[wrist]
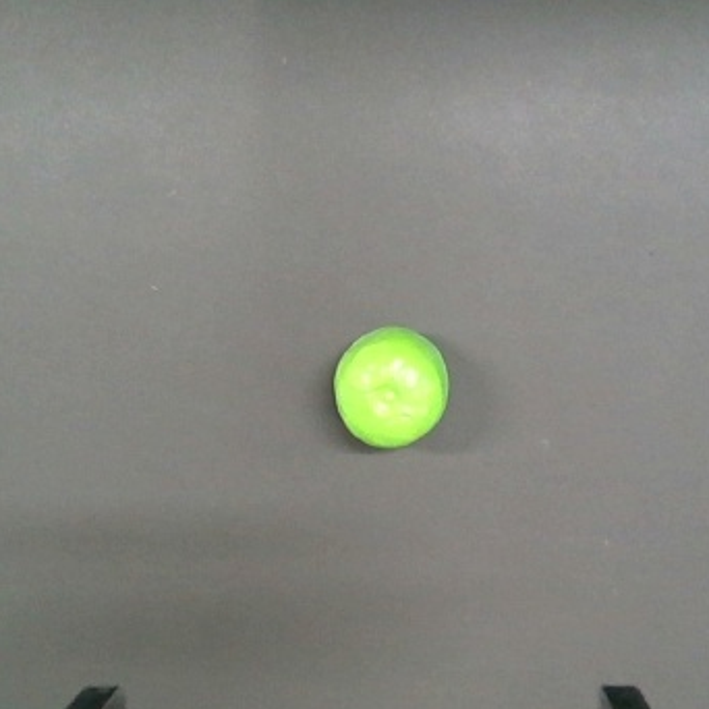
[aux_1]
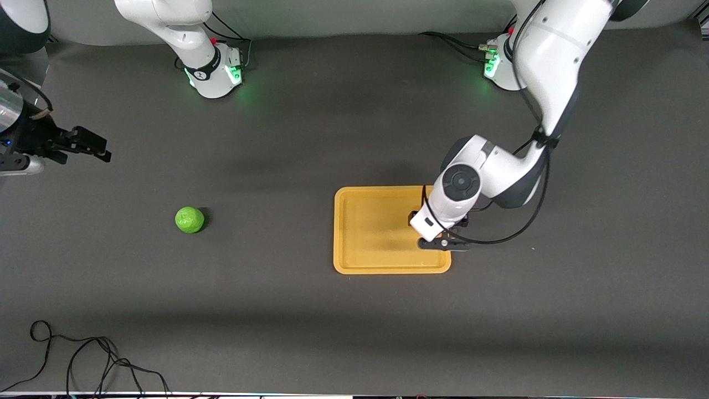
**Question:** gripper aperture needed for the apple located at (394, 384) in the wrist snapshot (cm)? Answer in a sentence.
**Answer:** The real width of the apple located at (394, 384) in the wrist snapshot is roughly 7.4 centimeters.

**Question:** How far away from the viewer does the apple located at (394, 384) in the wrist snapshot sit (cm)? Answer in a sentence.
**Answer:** From the lens, the apple located at (394, 384) in the wrist snapshot is about 49.7 centimeters away.

